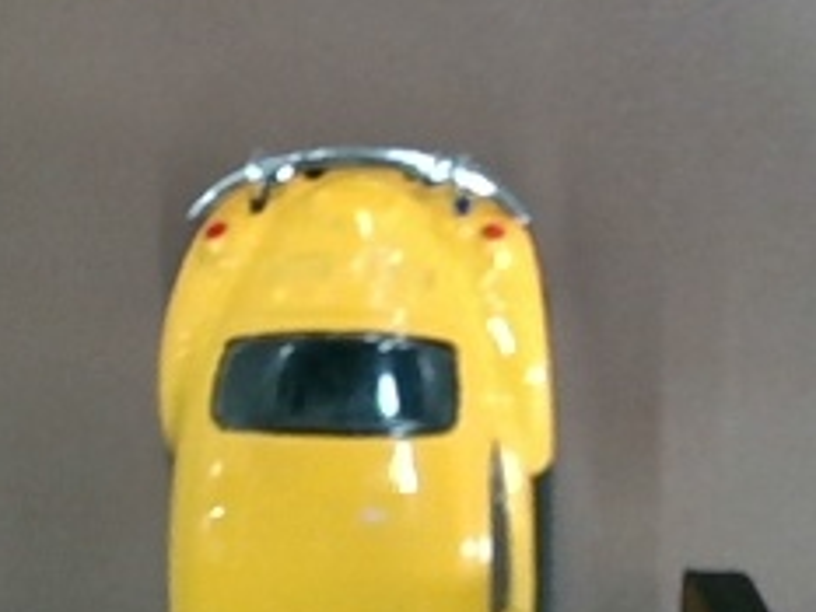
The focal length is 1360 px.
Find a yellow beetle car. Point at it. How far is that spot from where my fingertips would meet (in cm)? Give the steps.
Where the fingertips would meet: at (294, 599), depth ≈ 16.4 cm
Yellow beetle car: at (355, 400), depth ≈ 13.6 cm
Forward = object depth - fingertip depth = 13.6 - 16.4 = -2.8 cm
Right of the fingertips ≈ 0.8 cm
Down from the fingertips ≈ -3.0 cm
Total distance = sqrt(forward^2 + right^2 + down^2) = sqrt((-2.8)^2 + 0.8^2 + (-3.0)^2) = 4.2 cm
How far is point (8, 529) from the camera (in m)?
0.176
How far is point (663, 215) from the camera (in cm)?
16.5
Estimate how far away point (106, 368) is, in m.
0.173
